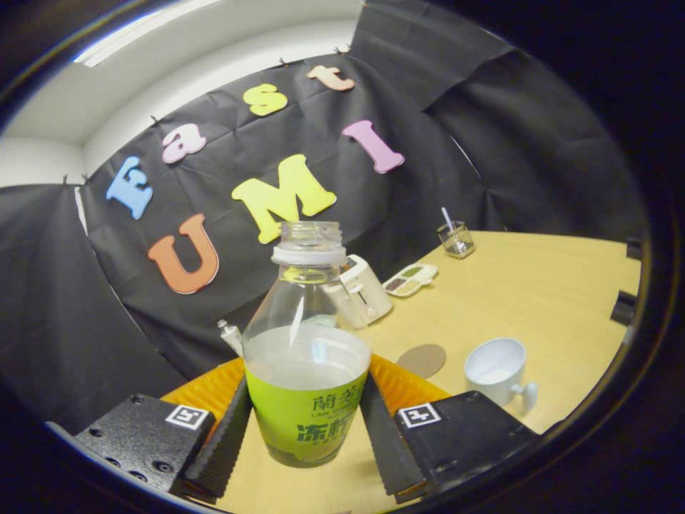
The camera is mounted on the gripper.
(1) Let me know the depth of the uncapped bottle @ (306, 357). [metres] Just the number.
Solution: 0.078
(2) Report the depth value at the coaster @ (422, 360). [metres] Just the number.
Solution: 0.339
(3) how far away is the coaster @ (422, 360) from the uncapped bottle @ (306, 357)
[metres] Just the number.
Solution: 0.341
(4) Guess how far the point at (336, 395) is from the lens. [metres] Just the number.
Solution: 0.078
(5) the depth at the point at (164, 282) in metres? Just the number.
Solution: 0.702
